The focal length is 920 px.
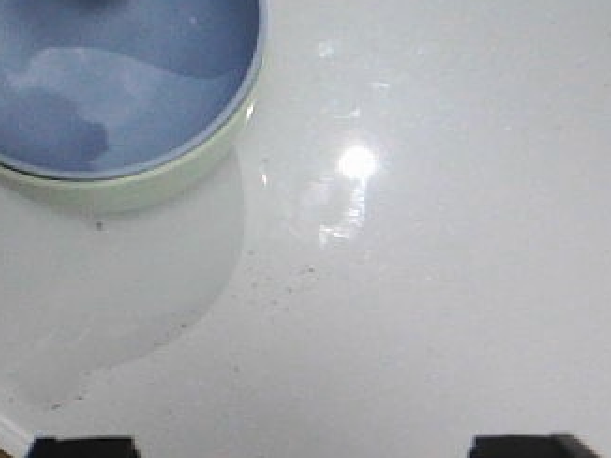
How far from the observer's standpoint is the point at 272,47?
440 mm

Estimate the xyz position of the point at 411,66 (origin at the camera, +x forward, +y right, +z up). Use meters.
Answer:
(0.438, 0.050, 0.076)

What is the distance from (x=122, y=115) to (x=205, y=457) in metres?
0.15

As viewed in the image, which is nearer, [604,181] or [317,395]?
[317,395]

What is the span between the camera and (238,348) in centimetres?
36.5

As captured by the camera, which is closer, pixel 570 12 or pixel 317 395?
pixel 317 395

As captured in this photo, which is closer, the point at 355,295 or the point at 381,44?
the point at 355,295

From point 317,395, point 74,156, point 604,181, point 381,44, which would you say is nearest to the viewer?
point 317,395

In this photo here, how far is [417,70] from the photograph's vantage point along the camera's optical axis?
43.7 cm

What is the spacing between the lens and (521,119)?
42.6cm

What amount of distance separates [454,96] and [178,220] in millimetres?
141

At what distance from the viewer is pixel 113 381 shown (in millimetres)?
356

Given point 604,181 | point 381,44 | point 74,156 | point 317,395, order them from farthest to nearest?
1. point 381,44
2. point 604,181
3. point 74,156
4. point 317,395

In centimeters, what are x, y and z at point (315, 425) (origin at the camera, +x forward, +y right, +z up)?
(35.1, 0.4, -7.5)

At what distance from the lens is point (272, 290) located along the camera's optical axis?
0.38 meters

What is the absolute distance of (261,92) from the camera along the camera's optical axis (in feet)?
1.40

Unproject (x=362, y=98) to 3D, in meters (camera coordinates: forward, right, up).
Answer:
(0.428, 0.026, 0.060)

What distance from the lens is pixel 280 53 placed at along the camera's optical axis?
439 millimetres

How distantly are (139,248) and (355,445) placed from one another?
0.396 feet

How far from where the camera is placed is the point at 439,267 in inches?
15.23

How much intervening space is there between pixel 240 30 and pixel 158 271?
4.08 inches

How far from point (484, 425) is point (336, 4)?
216mm

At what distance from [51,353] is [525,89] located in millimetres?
244
